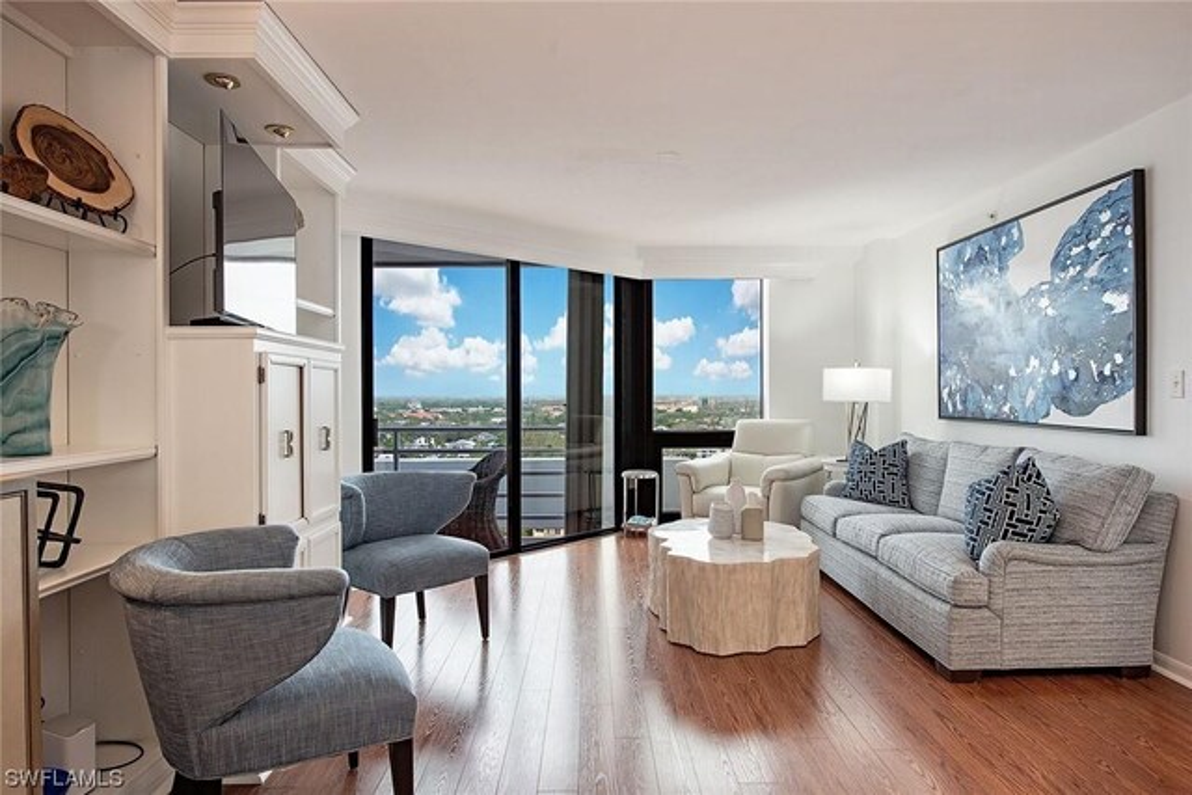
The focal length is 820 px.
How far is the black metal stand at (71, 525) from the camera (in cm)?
209.0
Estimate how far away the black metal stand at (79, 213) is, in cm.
215.8
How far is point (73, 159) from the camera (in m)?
2.072
